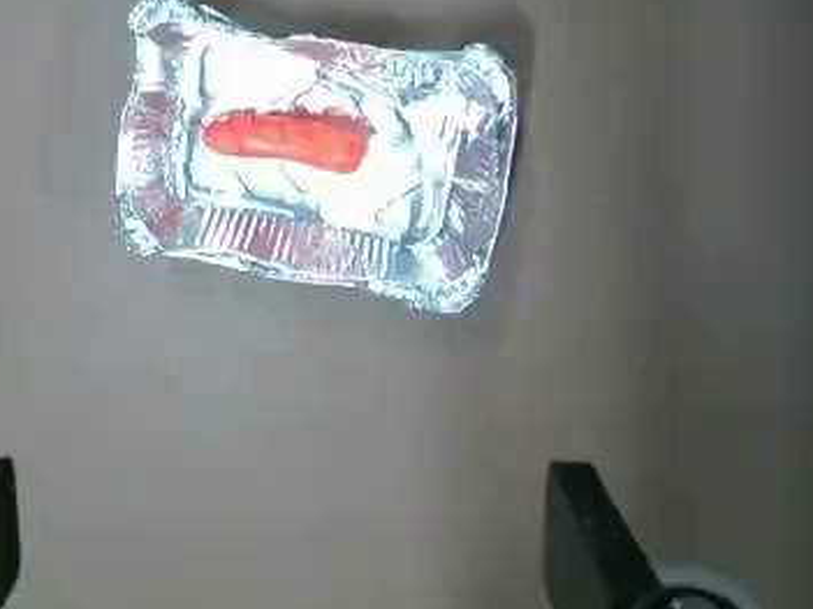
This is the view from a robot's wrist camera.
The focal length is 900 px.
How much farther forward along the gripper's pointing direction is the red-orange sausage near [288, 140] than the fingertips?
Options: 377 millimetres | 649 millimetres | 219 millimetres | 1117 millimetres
377 millimetres
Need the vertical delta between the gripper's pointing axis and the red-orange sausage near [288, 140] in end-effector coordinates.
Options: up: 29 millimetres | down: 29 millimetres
up: 29 millimetres
